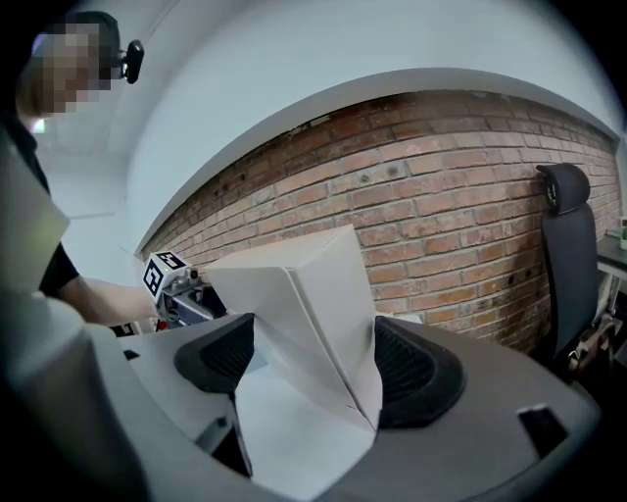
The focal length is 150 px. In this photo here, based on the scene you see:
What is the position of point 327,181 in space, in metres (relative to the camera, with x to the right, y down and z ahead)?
(0.037, -0.202, 0.444)

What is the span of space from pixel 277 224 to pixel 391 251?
0.390 m

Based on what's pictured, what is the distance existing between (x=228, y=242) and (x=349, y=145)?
628 mm

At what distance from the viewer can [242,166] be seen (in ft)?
1.775

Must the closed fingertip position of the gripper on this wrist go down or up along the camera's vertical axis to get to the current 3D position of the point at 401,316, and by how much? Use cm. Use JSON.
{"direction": "down", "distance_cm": 17.6}

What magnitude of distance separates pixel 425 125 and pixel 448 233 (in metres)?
0.334

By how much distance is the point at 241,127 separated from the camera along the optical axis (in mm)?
358

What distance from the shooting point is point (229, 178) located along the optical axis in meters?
0.575

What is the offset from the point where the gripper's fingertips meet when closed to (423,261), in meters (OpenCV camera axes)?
(0.324, -0.008, 0.273)

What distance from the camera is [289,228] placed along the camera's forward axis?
1.681 ft

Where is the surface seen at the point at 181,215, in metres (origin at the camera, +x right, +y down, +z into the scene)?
(-0.882, -0.203, 0.768)

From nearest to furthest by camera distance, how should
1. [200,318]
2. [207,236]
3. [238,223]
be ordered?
[200,318], [238,223], [207,236]

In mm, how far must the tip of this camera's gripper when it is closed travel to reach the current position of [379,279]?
388

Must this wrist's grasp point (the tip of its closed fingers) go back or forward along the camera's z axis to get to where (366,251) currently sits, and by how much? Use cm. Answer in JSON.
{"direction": "forward", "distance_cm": 32.7}

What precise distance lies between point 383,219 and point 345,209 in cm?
11.6

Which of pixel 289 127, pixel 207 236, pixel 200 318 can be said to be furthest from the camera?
pixel 207 236

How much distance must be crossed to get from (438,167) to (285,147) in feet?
1.631

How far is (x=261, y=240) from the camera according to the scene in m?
0.561

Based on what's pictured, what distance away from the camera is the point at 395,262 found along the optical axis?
0.409 m

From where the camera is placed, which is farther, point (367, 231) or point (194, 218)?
point (194, 218)

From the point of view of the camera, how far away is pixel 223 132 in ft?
1.260

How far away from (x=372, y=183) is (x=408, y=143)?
16.7 cm

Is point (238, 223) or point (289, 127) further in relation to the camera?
point (238, 223)

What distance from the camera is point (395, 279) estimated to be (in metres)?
0.416

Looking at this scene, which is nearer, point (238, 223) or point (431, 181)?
point (431, 181)

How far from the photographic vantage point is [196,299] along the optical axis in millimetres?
232

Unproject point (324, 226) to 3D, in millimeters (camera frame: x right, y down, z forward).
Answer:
(28, -61, 466)
